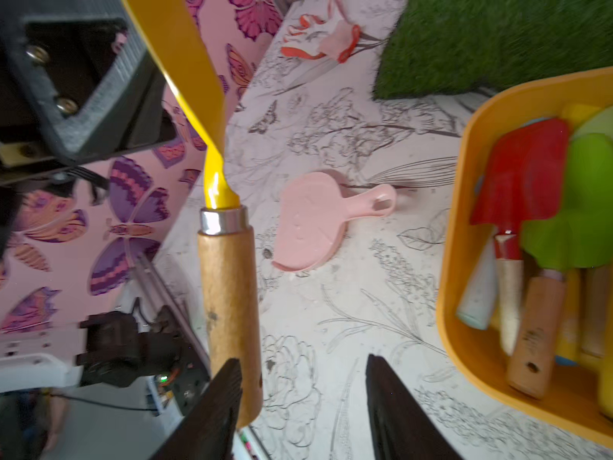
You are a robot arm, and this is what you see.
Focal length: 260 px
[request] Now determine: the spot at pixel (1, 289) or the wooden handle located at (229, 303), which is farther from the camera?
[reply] The spot at pixel (1, 289).
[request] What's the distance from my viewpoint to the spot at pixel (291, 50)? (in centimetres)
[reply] 54.8 cm.
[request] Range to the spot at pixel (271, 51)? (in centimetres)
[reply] 63.4 cm.
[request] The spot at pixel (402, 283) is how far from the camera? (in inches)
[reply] 11.7 in.
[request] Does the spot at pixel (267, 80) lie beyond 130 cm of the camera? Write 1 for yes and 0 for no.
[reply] 0
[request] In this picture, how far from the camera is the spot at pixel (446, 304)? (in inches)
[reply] 8.5 in.
